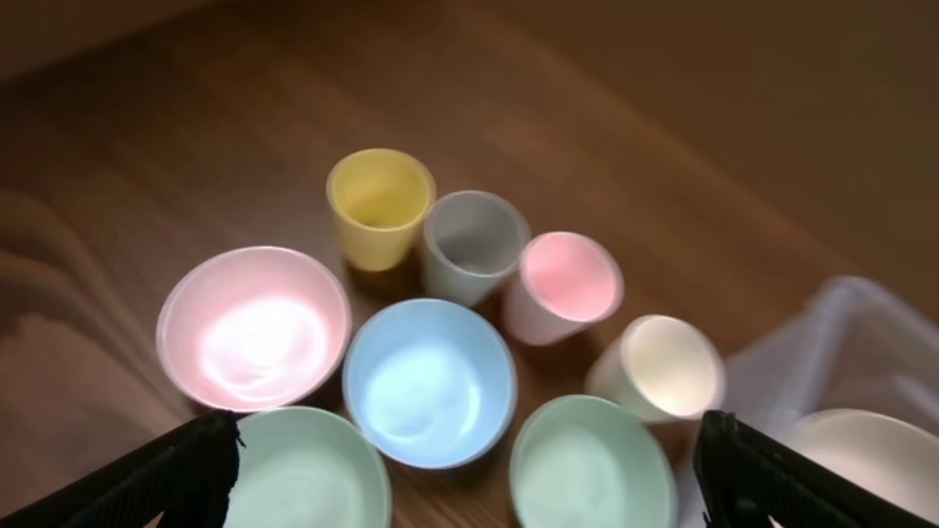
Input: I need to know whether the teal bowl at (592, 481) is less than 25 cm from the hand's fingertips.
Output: No
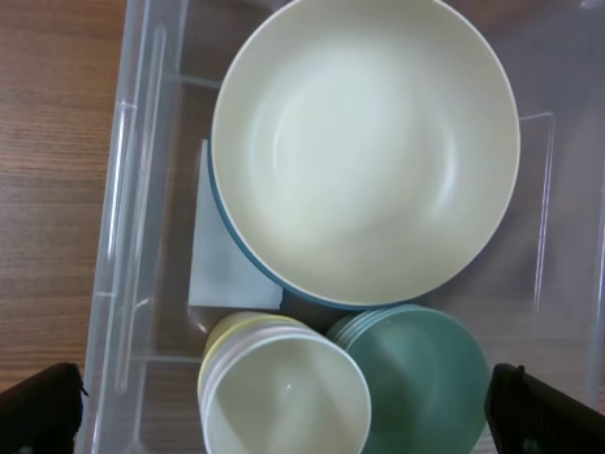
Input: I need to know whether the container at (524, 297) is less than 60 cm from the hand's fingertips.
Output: Yes
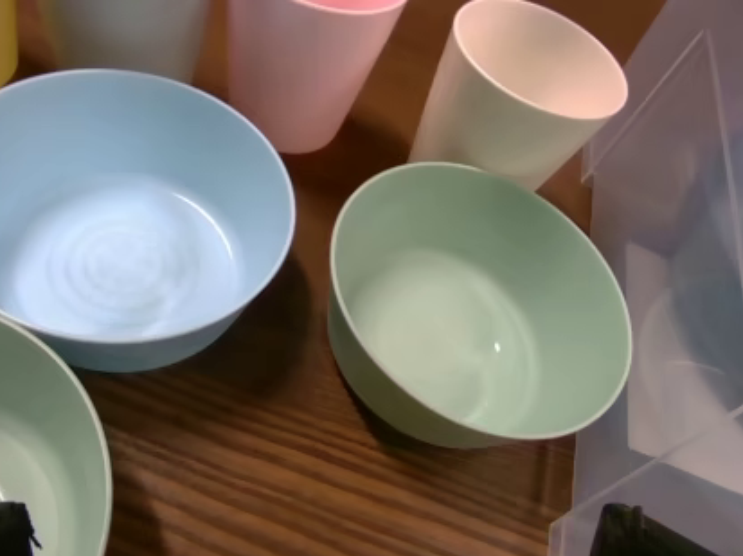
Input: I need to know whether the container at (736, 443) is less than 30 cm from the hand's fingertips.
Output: Yes
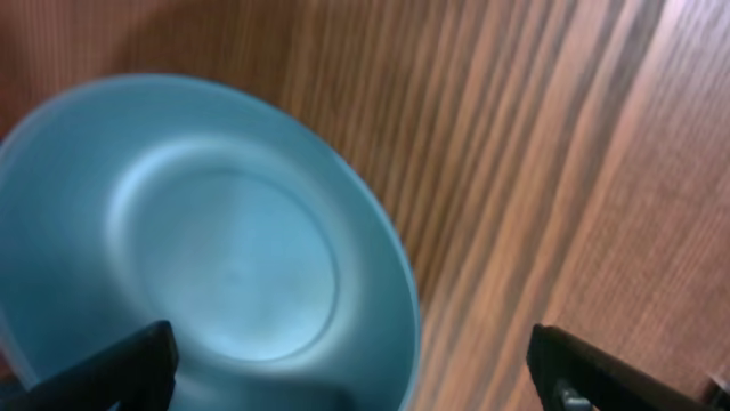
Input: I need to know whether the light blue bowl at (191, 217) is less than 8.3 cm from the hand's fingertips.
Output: No
